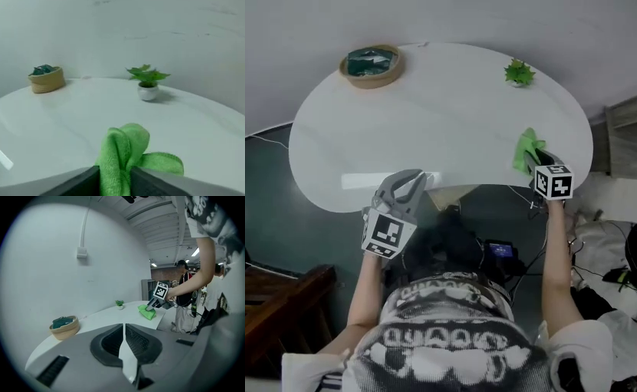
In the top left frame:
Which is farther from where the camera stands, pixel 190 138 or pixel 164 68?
pixel 164 68

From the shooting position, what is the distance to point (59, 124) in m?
0.28

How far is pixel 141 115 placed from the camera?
28.6 centimetres

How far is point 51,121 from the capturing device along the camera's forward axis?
28.9cm

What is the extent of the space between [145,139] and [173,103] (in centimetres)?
22.4

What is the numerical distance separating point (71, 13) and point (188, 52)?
505 mm

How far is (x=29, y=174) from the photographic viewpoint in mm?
152

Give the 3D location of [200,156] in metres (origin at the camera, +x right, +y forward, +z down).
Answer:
(0.138, 0.170, 0.099)

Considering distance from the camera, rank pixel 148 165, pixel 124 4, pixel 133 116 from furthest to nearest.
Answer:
pixel 124 4 → pixel 133 116 → pixel 148 165

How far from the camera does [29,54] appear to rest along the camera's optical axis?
2.081ft

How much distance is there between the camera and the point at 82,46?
0.51 m

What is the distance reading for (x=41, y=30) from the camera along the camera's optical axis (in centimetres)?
51.9

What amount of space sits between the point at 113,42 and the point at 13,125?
0.48 m

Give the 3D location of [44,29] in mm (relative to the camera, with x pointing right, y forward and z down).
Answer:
(-407, 510, -378)

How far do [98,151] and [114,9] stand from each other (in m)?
0.47

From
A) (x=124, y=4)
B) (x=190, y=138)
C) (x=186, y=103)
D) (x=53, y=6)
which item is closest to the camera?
(x=190, y=138)

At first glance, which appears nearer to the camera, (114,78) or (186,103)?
(186,103)

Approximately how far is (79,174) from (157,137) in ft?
0.57

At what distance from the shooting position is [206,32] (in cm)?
33.3

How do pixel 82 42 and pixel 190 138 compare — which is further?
pixel 82 42

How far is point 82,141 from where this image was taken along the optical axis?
8.86 inches

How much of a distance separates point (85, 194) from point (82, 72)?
0.57 meters

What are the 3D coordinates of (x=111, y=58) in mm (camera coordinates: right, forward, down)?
(-46, 494, -170)
